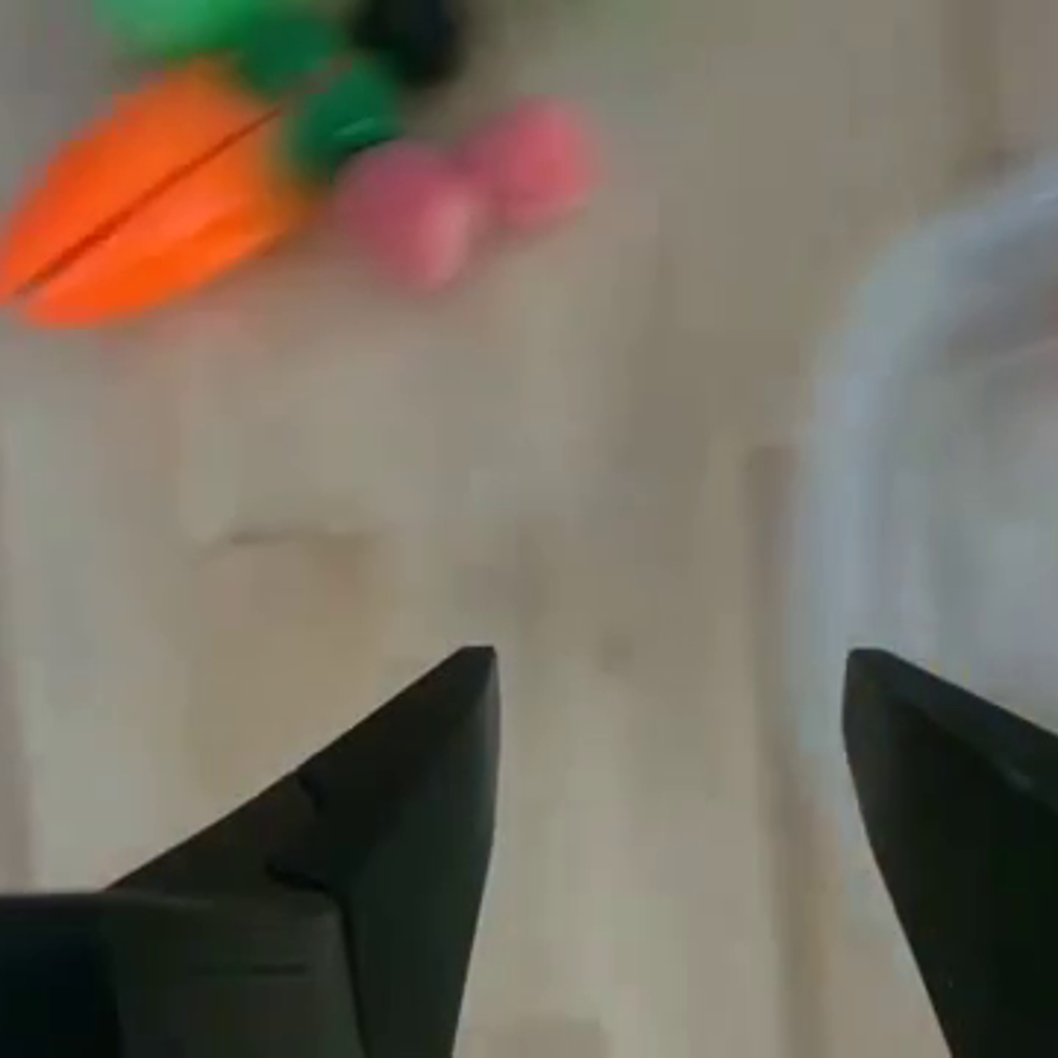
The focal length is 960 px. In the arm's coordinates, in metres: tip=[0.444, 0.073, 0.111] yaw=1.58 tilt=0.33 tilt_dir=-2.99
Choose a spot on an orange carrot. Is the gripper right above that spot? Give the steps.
Orange carrot: pixel (142, 204)
Spot straight below the gripper: (675, 589)
Offset right in the picture ≈ -0.105 m
Offset up in the picture ≈ 0.079 m
Picture right, in the arm's axes = (cos(yaw), sin(yaw)) = (cos(1.58), sin(1.58)) = (-0.009, 1.000)
Picture up, in the arm's axes = (-sin(yaw), cos(yaw)) = (-1.000, -0.009)
Move = offset right × picture right + offset up × picture up = -0.105 × (-0.009, 1.000) + 0.079 × (-1.000, -0.009) = (-0.078, -0.106) m
Target = tip + move = (0.444, 0.073) + (-0.078, -0.106) = (0.366, -0.033) m
Distance to move = √((-0.078)² + (-0.106)²) = 0.132 m
Lined up (within 0.02 m)? 0.132 ≥ 0.02, so no
